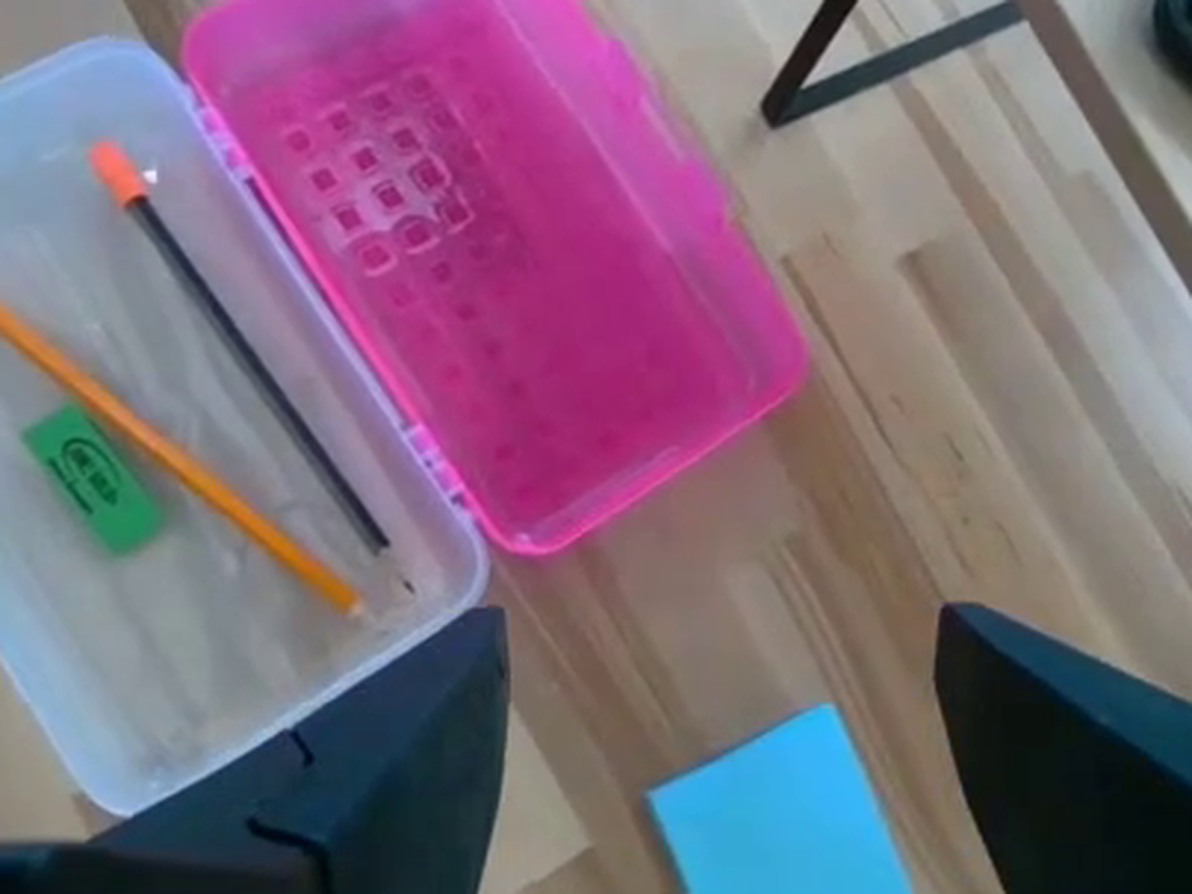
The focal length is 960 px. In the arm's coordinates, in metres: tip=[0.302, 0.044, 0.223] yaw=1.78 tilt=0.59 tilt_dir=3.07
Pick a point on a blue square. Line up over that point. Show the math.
Blue square: pixel (768, 818)
Spot straight below the gripper: (549, 666)
Error right in the image ~ 0.081 m
Error up in the image ~ -0.054 m
Image right, in the arm's axes = (cos(yaw), sin(yaw)) = (cos(1.78), sin(1.78)) = (-0.208, 0.978)
Image up, in the arm's axes = (-sin(yaw), cos(yaw)) = (-0.978, -0.208)
Move = error right * image right + error up * image up = 0.081 * (-0.208, 0.978) + (-0.054) * (-0.978, -0.208) = (0.036, 0.090) m
Target = tip + move = (0.302, 0.044) + (0.036, 0.090) = (0.338, 0.134) m
Length of the move = sqrt(0.036**2 + 0.090**2) = 0.097 m
Already lined up (within 0.02 m)? 0.097 >= 0.02, so no
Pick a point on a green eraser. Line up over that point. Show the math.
Green eraser: pixel (92, 476)
Spot straight below the gripper: (549, 666)
Error right in the image ~ -0.151 m
Error up in the image ~ 0.059 m
Image right, in the arm's axes = (cos(yaw), sin(yaw)) = (cos(1.78), sin(1.78)) = (-0.208, 0.978)
Image up, in the arm's axes = (-sin(yaw), cos(yaw)) = (-0.978, -0.208)
Move = error right * image right + error up * image up = -0.151 * (-0.208, 0.978) + 0.059 * (-0.978, -0.208) = (-0.026, -0.160) m
Target = tip + move = (0.302, 0.044) + (-0.026, -0.160) = (0.276, -0.116) m
Length of the move = sqrt((-0.026)**2 + (-0.160)**2) = 0.162 m
Already lined up (within 0.02 m)? 0.162 >= 0.02, so no
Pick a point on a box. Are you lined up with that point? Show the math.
Box: pixel (441, 202)
Spot straight below the gripper: (549, 666)
Error right in the image ~ -0.046 m
Error up in the image ~ 0.169 m
Image right, in the arm's axes = (cos(yaw), sin(yaw)) = (cos(1.78), sin(1.78)) = (-0.208, 0.978)
Image up, in the arm's axes = (-sin(yaw), cos(yaw)) = (-0.978, -0.208)
Move = error right * image right + error up * image up = -0.046 * (-0.208, 0.978) + 0.169 * (-0.978, -0.208) = (-0.156, -0.080) m
Target = tip + move = (0.302, 0.044) + (-0.156, -0.080) = (0.146, -0.036) m
Length of the move = sqrt((-0.156)**2 + (-0.080)**2) = 0.175 m
Lined up (within 0.02 m)? 0.175 >= 0.02, so no
